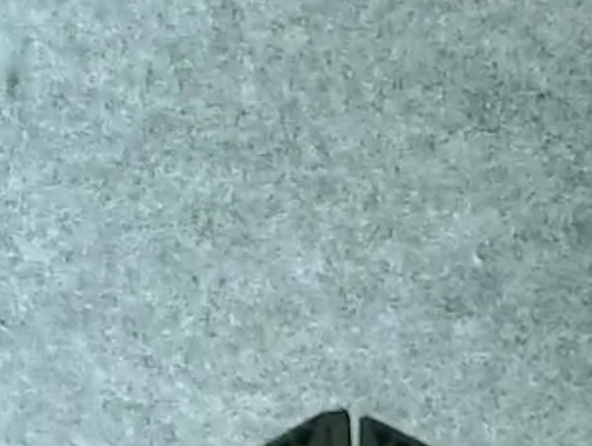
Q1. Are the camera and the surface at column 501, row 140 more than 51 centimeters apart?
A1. no

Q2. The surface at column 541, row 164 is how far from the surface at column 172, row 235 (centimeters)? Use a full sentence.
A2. From the surface at column 172, row 235 to the surface at column 541, row 164 it is 11.5 centimeters.

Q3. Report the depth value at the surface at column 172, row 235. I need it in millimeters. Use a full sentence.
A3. The surface at column 172, row 235 appears at a camera distance of 274 millimeters.

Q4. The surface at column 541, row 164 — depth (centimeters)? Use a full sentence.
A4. The range from the camera to the surface at column 541, row 164 is 23.3 centimeters.

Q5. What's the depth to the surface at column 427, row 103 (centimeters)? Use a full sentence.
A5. The estimated depth of the surface at column 427, row 103 from the camera is 24.6 centimeters.

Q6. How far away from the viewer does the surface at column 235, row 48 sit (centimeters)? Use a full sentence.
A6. Seen from the camera, the surface at column 235, row 48 lies at a depth of 26.9 centimeters.

